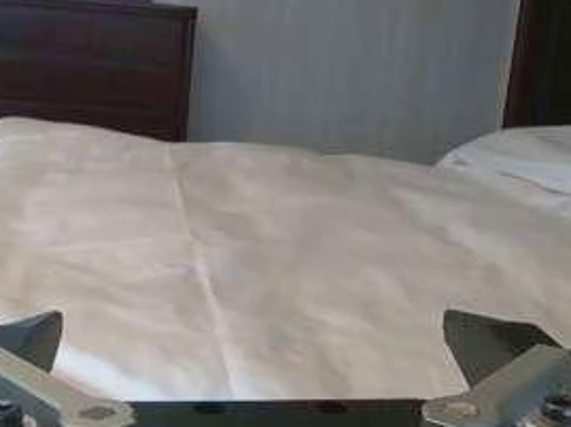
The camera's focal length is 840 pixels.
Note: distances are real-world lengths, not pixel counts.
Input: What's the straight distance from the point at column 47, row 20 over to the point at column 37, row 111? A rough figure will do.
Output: Around 14 in, point to point.
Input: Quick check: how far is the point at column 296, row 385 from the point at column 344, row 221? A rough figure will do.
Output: It comes to 21 in.
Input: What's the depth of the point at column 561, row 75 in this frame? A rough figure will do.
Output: It's 151 in away.
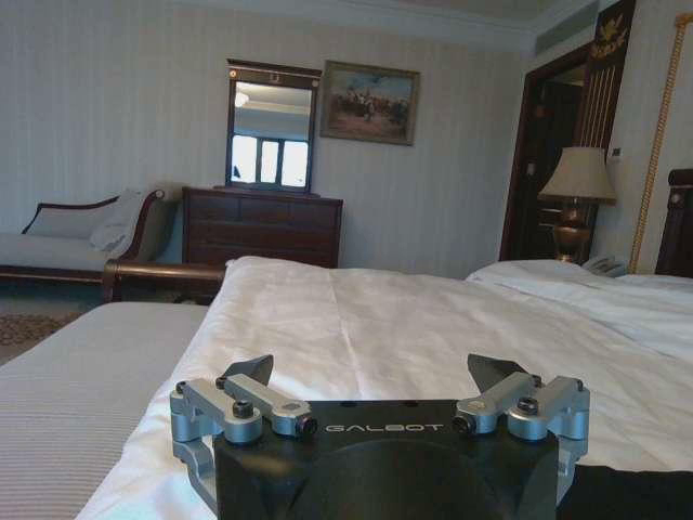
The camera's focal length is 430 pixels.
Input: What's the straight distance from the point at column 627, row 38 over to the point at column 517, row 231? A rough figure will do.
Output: Around 64 in, point to point.
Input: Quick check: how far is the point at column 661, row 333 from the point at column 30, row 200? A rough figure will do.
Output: It comes to 159 in.
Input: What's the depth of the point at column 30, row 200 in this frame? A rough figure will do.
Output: It's 131 in away.
